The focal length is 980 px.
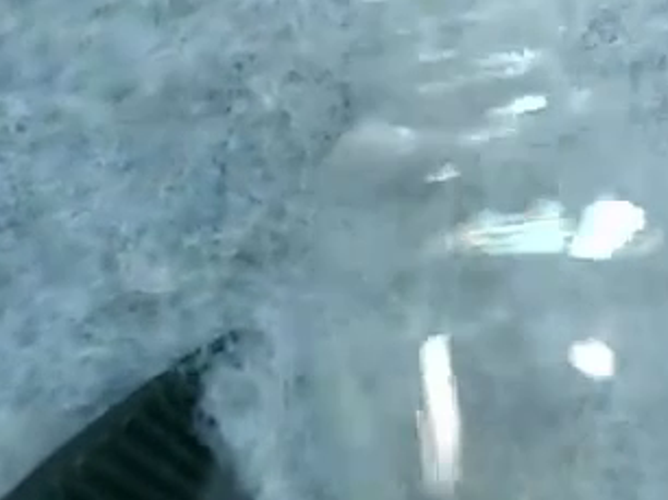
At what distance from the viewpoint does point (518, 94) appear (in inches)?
4.34

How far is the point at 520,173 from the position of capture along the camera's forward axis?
0.366ft

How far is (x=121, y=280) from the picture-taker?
0.10m

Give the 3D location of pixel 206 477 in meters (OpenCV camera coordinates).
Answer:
(-0.014, 0.024, 0.106)

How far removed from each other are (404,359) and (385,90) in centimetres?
3.1

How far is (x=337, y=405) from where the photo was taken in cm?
11.3

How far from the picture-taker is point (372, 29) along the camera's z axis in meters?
0.11

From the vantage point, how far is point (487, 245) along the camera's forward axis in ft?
0.37

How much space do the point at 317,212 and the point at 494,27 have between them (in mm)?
29

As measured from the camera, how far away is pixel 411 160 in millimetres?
108

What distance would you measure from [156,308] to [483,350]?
38mm

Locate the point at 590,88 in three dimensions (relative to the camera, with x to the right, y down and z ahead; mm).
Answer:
(30, -19, 116)

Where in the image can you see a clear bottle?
(511, 267)

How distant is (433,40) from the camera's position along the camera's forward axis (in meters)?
0.11
